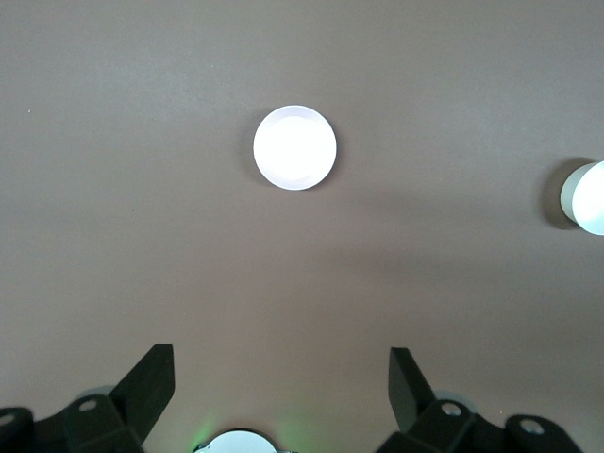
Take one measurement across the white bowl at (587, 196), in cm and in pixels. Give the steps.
Physical span: about 9.7 cm
Edges: (581, 166), (581, 228)
Span in the image = 228 - 166 = 62 px
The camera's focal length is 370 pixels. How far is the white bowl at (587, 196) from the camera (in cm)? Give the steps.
Depth = focal length * physical span / span in the image = 370 * 9.7 / 62 = 57.9 cm
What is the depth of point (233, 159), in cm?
57.4
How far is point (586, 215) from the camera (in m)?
0.551
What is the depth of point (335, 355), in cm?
65.2
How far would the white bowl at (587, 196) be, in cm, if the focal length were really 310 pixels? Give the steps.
Depth = focal length * physical span / span in the image = 310 * 9.7 / 62 = 48.5 cm
